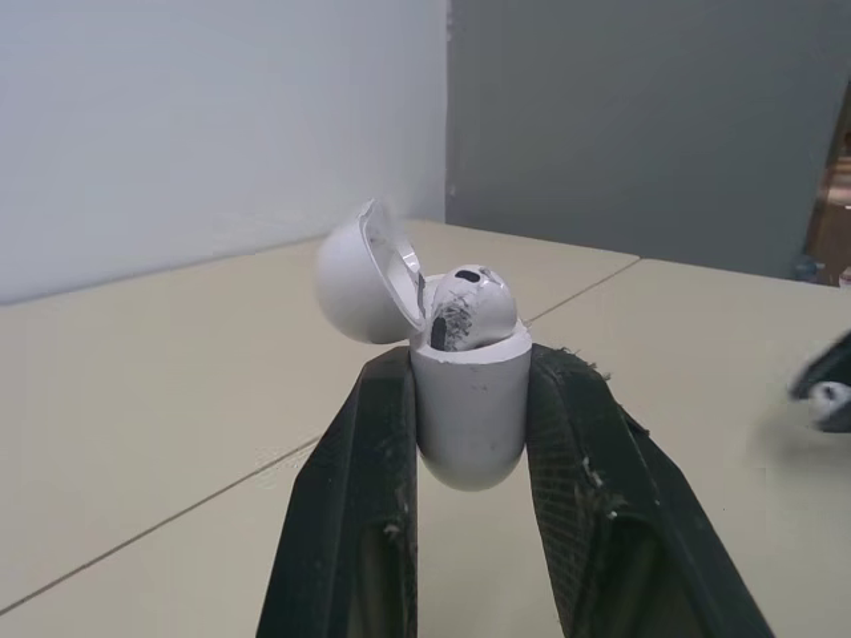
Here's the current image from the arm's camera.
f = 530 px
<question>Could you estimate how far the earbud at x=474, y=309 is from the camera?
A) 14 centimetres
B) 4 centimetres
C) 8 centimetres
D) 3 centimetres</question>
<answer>C</answer>
